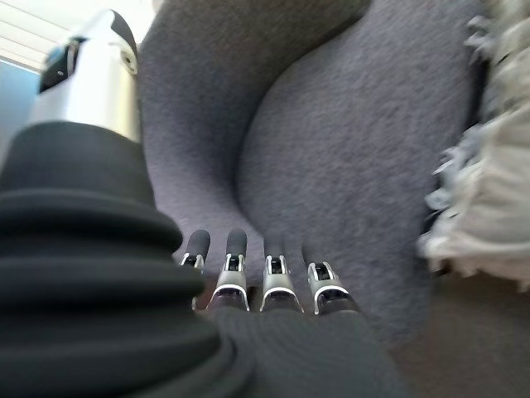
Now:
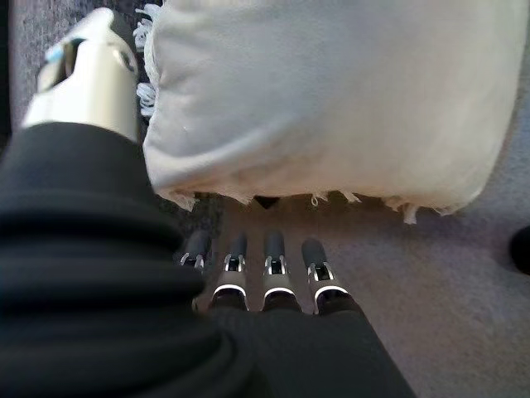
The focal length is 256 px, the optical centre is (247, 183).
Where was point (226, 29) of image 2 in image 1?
out of view
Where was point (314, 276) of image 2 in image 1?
on the gripper
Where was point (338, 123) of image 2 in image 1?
out of view
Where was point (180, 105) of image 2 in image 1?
[495, 216]
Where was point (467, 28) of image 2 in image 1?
out of view
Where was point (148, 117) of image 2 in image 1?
[441, 212]
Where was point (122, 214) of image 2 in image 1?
on the gripper
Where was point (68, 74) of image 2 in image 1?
on the gripper
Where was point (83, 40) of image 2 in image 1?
on the gripper
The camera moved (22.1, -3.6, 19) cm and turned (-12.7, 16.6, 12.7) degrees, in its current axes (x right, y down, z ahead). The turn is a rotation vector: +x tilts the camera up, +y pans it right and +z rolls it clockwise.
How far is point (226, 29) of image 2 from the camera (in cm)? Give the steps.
In image 1: out of view, so can't triangulate
Estimated depth ≈ 15.2 cm
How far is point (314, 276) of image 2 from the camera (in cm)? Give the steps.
In image 1: it moves with the camera, so can't triangulate
Estimated depth ≈ 12.9 cm
